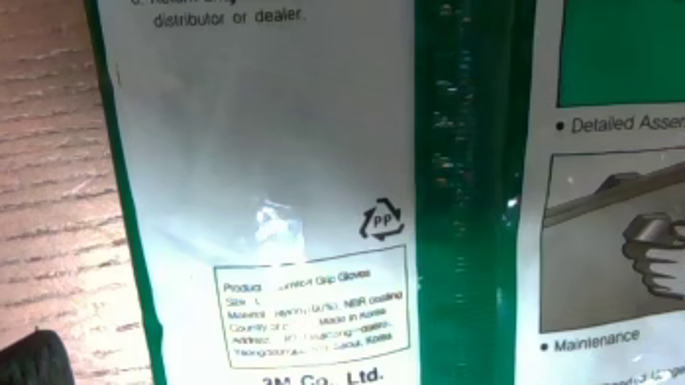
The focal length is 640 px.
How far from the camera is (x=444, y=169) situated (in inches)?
4.32

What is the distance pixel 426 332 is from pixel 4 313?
3.75 inches

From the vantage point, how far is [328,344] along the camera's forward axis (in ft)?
0.399

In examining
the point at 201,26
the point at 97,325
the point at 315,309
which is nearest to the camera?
the point at 201,26

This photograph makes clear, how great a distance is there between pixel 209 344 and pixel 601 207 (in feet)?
0.252

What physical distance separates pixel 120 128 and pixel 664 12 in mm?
91

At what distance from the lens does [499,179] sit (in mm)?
112

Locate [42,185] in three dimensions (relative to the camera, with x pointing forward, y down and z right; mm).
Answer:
(140, -2, -64)

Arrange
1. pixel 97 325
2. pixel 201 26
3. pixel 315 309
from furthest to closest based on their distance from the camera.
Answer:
pixel 97 325, pixel 315 309, pixel 201 26

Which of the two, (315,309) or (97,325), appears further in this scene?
(97,325)

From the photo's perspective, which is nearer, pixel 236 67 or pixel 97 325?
pixel 236 67

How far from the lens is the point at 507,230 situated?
11.6 cm

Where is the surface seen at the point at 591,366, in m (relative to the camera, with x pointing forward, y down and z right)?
(0.129, 0.035, 0.051)

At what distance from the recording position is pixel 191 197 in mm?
109

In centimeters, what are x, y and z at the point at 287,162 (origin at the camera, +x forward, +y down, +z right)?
(10.7, -0.5, -0.9)

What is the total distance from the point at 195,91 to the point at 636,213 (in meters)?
0.083

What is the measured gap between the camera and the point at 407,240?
115 millimetres

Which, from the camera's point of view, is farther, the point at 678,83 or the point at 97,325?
the point at 97,325

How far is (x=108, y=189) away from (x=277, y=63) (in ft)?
0.202

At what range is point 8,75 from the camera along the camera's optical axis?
133 mm

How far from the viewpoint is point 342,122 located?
105mm

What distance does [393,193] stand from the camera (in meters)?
0.111
